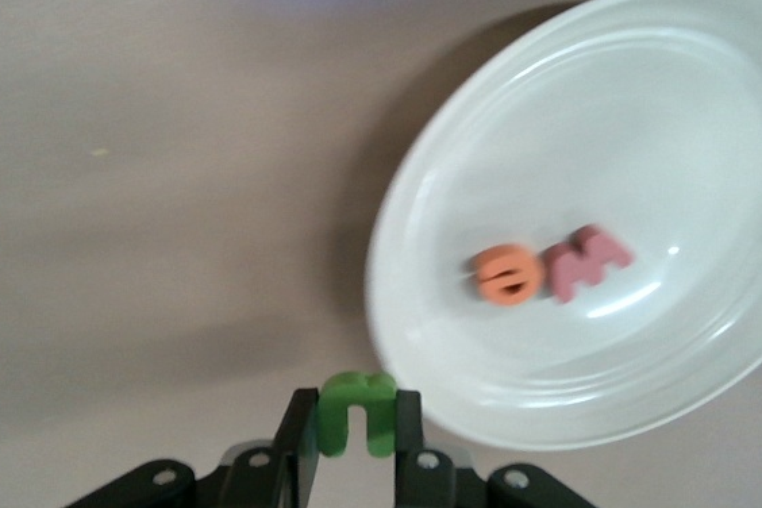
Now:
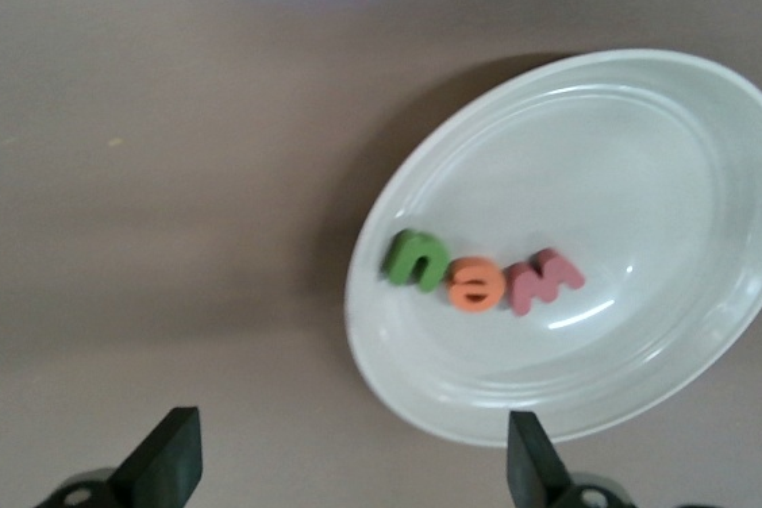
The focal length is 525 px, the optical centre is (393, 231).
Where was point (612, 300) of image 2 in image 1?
[667, 275]
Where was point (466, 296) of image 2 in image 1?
[501, 288]
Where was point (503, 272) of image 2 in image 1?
[539, 257]
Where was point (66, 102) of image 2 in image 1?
[40, 120]
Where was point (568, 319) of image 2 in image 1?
[618, 302]
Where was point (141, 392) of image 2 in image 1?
[163, 426]
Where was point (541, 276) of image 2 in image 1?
[583, 257]
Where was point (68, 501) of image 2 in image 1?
on the gripper
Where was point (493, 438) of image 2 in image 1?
[550, 441]
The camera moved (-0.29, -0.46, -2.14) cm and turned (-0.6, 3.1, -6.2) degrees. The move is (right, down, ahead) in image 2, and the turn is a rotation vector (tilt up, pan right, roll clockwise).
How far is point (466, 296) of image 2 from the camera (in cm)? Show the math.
Same point in image 1: (501, 288)
Lens distortion: small
Corrected for the turn = (501, 288) rotated by (0.6, -3.1, 6.2) degrees = (465, 292)
Parallax in y = 292 − 296 = -4 px, too small to triangulate
Depth ≈ 23.5 cm
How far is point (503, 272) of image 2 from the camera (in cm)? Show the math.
Same point in image 1: (539, 257)
Lens distortion: small
Corrected for the turn = (539, 257) rotated by (0.6, -3.1, 6.2) degrees = (506, 265)
Parallax in y = 265 − 272 = -7 px, too small to triangulate
Depth ≈ 23.8 cm
